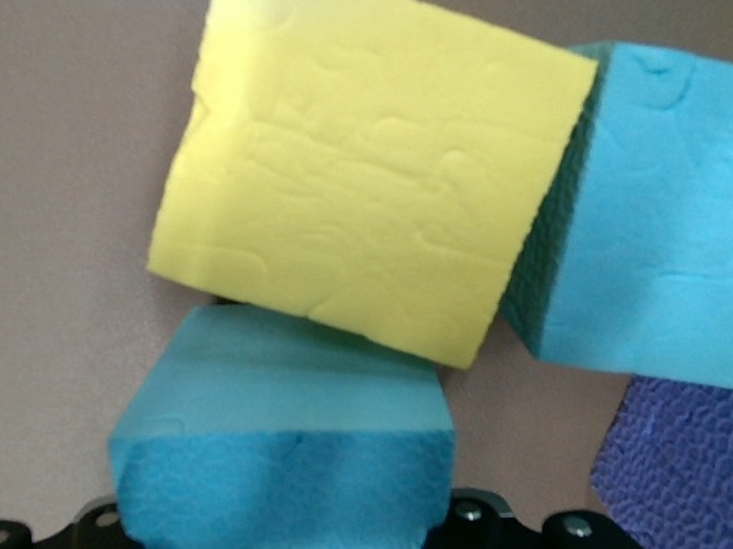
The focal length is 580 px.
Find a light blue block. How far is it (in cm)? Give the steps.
Pixel: (282, 447)
Edges: (110, 452), (453, 452)
Size in pixels = 453 - 110 = 343 px
True size ≈ 5.8 cm
Depth = focal length · true size / size in pixels = 580 · 5.8 / 343 = 9.8 cm
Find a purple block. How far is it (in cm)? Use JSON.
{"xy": [705, 471], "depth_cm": 14.2}
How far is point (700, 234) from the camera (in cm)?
10.2
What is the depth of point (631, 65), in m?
0.10
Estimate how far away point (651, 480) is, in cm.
15.9
